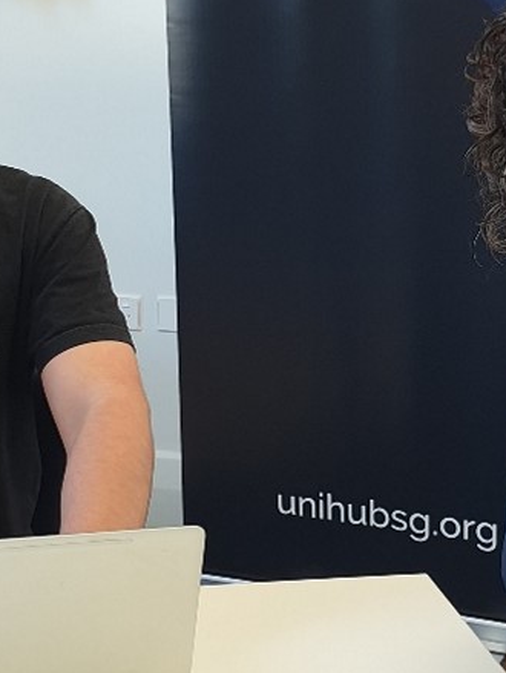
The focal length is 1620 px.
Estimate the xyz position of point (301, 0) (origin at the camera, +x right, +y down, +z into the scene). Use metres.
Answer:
(0.09, -0.62, 2.95)

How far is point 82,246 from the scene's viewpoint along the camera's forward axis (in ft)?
6.67

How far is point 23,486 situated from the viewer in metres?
2.06

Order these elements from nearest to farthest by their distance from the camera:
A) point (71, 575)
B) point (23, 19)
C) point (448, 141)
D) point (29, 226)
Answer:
point (71, 575) < point (29, 226) < point (448, 141) < point (23, 19)

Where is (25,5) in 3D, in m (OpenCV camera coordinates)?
(-0.53, -0.77, 3.71)

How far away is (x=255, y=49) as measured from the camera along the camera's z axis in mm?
3010

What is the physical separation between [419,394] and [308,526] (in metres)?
0.36

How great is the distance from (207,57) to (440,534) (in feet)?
3.28

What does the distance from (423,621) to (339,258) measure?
1512 mm

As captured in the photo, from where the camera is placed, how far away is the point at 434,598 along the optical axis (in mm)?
1630

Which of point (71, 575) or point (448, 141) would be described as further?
point (448, 141)

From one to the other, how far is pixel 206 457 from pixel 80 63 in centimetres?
101

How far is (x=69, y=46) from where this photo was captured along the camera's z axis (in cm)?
369

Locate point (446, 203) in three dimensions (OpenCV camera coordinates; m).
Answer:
(0.35, -0.24, 2.93)

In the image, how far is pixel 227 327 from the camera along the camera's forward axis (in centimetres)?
317

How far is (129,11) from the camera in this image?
3.61 m

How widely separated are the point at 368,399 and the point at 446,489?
0.73 ft

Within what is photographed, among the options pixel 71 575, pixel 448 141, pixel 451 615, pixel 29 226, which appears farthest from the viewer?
pixel 448 141

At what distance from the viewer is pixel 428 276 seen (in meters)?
2.97

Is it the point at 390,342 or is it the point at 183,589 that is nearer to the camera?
the point at 183,589

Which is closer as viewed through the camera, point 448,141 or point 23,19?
point 448,141

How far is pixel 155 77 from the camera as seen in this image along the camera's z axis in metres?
3.63

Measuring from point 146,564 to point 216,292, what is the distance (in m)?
2.01
